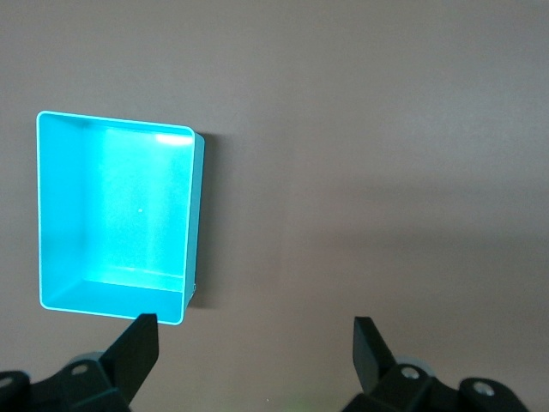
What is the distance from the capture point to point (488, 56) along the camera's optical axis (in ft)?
1.83

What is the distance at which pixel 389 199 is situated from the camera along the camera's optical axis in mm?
604

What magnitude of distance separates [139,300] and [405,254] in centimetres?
49.6

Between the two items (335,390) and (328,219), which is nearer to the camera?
(328,219)

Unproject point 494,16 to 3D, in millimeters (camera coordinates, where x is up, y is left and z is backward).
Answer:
(320, -361, -548)

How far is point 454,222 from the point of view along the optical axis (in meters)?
0.61

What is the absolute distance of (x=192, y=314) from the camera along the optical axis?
0.65 meters

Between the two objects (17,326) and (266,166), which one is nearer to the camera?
(266,166)

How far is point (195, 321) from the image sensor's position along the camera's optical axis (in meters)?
0.65

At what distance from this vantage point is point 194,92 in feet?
1.90

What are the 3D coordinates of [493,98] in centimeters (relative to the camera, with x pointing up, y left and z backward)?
(19.3, -37.4, -57.0)

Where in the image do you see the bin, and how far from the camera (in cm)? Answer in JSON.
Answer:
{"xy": [116, 219], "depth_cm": 62.2}

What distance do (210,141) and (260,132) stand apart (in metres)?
0.09

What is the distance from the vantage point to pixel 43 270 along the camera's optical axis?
0.54 m

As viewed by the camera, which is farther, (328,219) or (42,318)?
(42,318)

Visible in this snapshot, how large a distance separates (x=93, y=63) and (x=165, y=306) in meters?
0.45

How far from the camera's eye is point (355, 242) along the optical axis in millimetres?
619

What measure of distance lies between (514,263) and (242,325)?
0.53m
